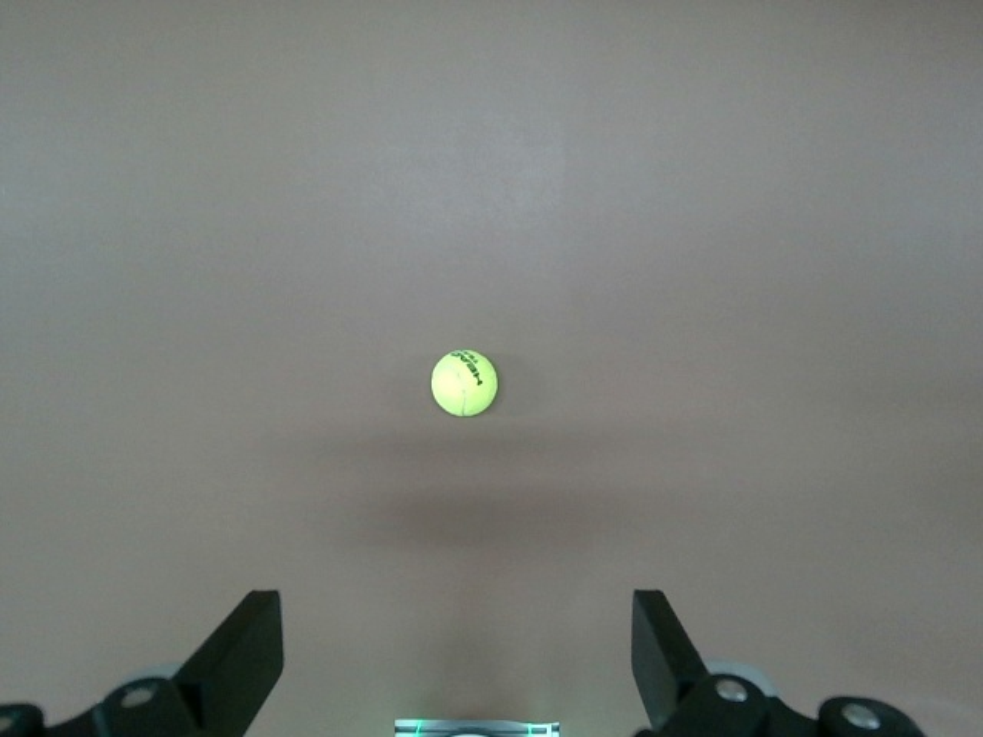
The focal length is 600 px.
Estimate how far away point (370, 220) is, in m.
0.607
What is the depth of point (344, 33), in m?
0.576
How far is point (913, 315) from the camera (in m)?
0.614
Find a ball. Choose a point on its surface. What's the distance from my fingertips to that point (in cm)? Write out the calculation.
Where the fingertips would meet: at (458, 600), depth ≈ 16.4 cm
Ball: at (466, 380), depth ≈ 57.9 cm
Ahead = object depth - fingertip depth = 57.9 - 16.4 = 41.5 cm
Right of the fingertips ≈ -1.9 cm
Down from the fingertips ≈ -5.8 cm
Total distance = sqrt(ahead^2 + right^2 + down^2) = sqrt(41.5^2 + (-1.9)^2 + (-5.8)^2) = 41.9 cm
